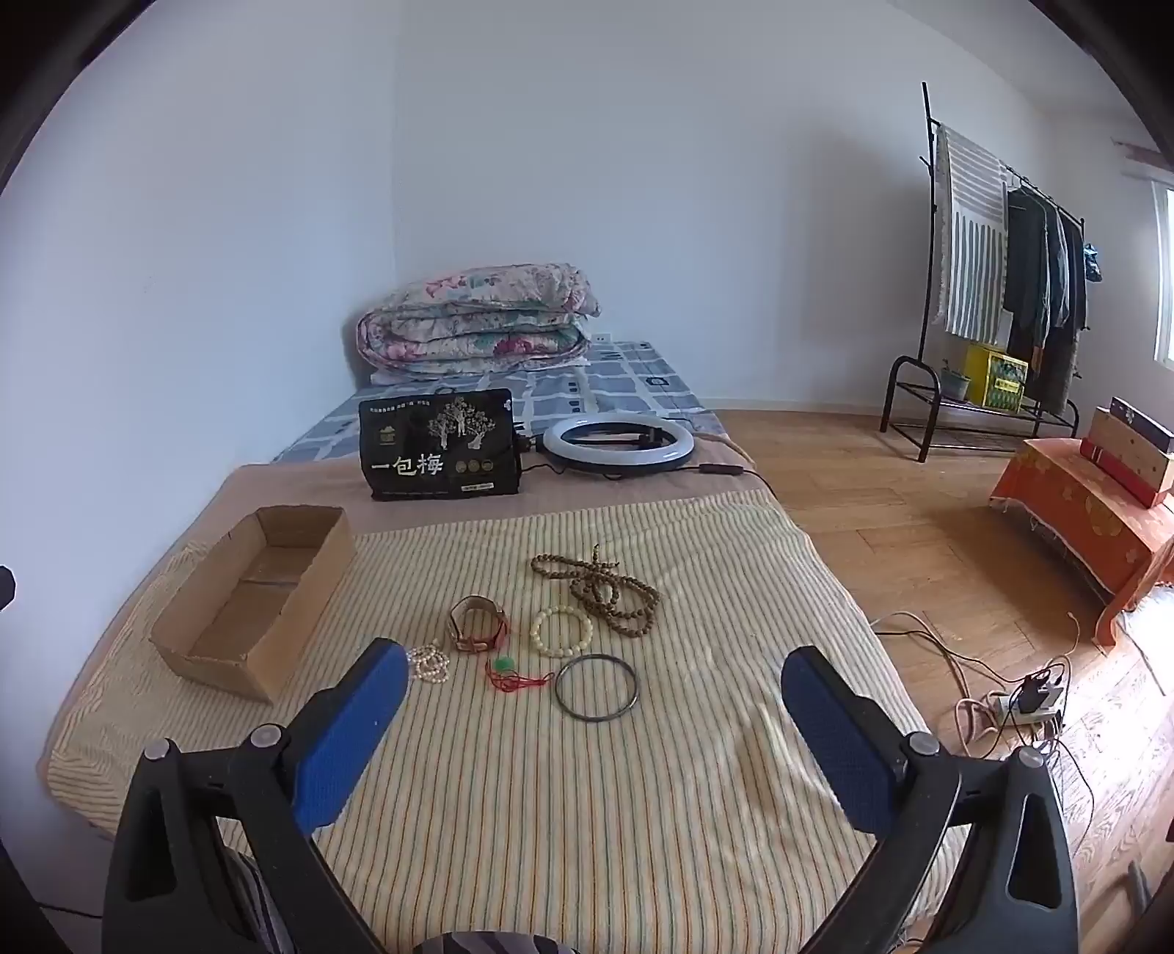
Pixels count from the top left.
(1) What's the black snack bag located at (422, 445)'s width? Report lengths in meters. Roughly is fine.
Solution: 0.15 m wide.
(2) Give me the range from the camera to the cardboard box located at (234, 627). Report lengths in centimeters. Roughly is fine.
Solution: Around 39 cm.
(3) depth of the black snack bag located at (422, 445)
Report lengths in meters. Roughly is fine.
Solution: 0.61 m or so.
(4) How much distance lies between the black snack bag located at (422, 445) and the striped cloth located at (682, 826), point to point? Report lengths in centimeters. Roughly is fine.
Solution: 57 cm or so.
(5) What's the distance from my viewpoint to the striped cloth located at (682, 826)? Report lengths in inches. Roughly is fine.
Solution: Estimated at 10 in.
